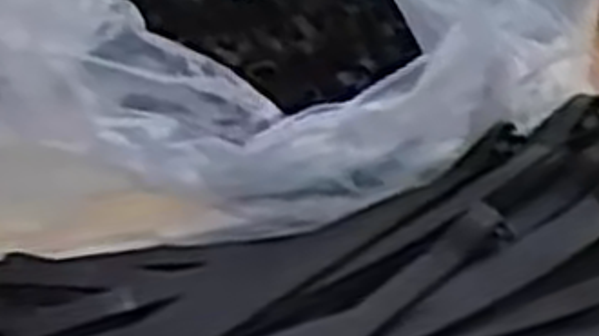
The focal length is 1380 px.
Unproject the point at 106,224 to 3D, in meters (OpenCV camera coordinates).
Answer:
(-0.094, 0.027, 0.681)

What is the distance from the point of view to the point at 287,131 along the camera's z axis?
2.088 ft

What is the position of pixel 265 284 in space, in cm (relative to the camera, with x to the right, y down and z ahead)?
(-1.5, 5.3, 63.9)

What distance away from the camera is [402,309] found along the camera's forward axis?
61.4 centimetres

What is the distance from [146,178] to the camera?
650 millimetres

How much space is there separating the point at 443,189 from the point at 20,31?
24.1cm

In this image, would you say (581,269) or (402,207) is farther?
(402,207)

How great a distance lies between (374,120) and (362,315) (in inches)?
3.61

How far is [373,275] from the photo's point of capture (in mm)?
631

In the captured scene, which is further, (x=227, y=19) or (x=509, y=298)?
(x=227, y=19)

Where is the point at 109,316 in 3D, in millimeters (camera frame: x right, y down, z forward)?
(-85, 67, 628)

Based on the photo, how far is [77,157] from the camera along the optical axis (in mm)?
658

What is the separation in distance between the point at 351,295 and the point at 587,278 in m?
0.11

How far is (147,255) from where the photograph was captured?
680 mm

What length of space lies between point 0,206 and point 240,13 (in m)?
0.20

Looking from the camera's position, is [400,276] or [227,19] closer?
[400,276]

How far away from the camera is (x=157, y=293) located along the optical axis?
64.0cm

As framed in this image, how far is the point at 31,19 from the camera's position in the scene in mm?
741

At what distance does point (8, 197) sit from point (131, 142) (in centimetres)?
8.3

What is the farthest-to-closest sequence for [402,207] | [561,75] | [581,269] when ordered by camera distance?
[561,75]
[402,207]
[581,269]

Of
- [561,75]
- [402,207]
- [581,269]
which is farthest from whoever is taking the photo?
[561,75]

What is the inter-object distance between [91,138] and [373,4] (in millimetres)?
234

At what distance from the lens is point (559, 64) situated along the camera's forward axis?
2.475ft
